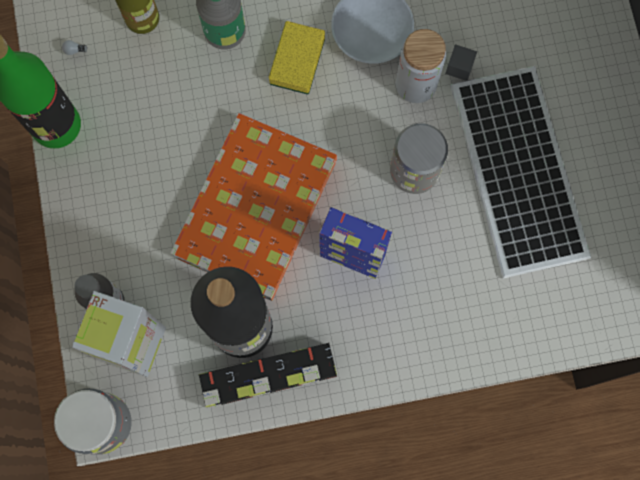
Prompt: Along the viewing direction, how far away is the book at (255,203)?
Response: 1.46 m

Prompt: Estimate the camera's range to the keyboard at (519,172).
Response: 1.48 m

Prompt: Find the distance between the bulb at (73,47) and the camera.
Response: 1.52 m

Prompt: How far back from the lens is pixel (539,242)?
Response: 1.46 m

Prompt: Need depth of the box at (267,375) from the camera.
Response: 1.40 m

